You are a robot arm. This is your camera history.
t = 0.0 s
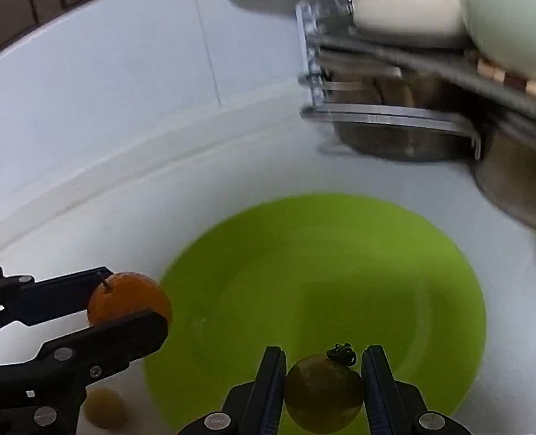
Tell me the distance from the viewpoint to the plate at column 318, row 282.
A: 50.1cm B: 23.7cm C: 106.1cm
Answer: B
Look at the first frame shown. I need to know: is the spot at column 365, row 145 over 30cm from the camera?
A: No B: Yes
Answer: B
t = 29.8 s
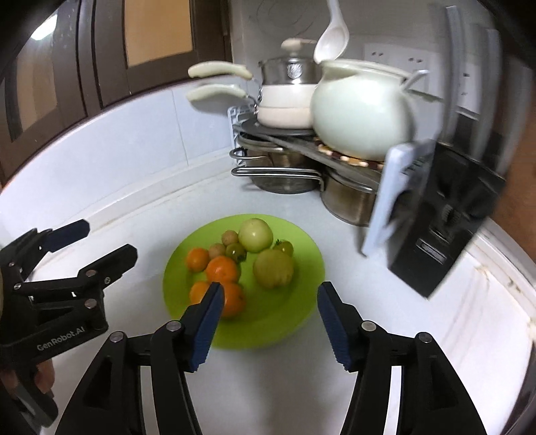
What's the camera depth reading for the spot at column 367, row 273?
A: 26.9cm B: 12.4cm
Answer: A
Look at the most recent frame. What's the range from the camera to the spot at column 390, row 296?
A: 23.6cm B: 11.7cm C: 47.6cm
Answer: A
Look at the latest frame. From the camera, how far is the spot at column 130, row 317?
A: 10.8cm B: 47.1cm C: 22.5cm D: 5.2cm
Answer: C
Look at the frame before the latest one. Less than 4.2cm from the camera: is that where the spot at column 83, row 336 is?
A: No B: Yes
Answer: A
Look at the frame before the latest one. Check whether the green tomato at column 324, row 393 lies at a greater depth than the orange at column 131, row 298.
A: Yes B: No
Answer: B
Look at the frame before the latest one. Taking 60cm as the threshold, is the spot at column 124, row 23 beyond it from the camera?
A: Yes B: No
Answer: B
